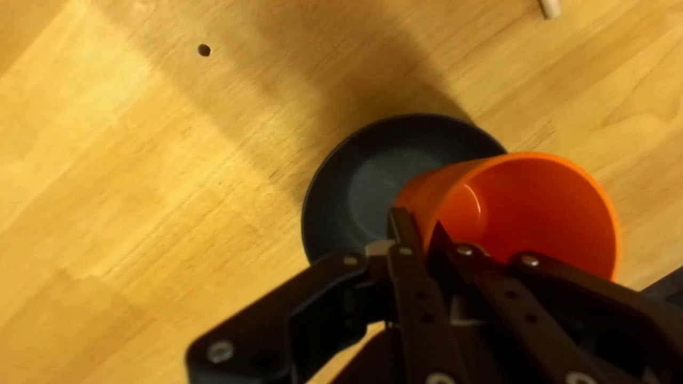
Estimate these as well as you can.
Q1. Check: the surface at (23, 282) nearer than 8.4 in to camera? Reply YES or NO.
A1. NO

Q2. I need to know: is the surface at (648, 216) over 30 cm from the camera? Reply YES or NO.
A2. YES

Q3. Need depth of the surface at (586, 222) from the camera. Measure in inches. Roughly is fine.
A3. 7 in

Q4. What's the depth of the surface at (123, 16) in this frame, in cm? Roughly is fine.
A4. 29 cm

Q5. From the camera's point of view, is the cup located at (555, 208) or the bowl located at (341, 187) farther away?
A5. The bowl

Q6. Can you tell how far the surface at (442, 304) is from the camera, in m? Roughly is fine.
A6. 0.09 m

